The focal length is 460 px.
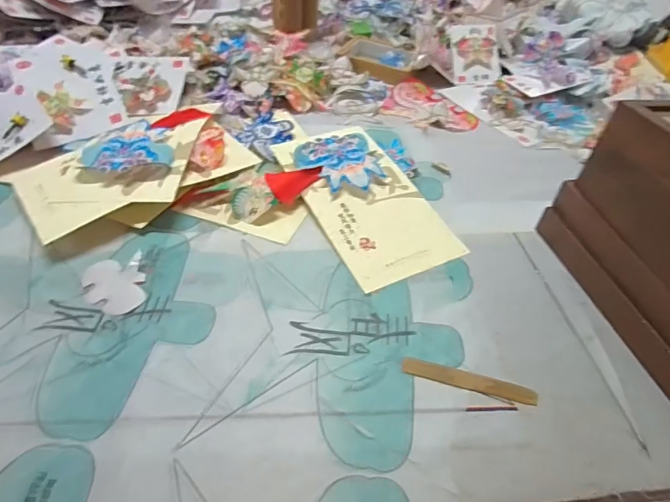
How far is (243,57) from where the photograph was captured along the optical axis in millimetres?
951

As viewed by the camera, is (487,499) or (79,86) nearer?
(487,499)

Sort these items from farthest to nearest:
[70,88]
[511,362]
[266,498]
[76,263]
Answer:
[70,88], [76,263], [511,362], [266,498]

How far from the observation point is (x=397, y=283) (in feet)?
1.972

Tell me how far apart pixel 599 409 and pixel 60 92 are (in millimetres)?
915

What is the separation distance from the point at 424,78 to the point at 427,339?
0.675 meters

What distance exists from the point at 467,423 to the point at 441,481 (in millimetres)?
67

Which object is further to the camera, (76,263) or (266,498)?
(76,263)

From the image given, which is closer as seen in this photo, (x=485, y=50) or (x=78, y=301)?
(x=78, y=301)

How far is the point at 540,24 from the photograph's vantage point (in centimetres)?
119.3

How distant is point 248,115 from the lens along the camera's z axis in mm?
859

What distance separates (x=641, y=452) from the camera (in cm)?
46.4

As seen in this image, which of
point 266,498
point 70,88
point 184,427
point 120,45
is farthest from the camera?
point 120,45

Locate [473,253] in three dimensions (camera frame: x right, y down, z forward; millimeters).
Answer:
(195, 3, 644)

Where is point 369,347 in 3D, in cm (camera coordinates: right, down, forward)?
(4.0, 11.2, 52.8)

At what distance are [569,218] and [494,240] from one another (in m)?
0.101

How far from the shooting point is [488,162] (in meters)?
0.819

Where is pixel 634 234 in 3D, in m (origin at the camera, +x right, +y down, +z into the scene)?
(0.341, -0.019, 0.520)

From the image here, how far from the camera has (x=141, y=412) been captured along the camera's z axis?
0.467 m

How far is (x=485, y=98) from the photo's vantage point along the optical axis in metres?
0.945

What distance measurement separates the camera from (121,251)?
61.3 cm

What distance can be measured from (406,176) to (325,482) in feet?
1.553

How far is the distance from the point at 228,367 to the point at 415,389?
0.205m
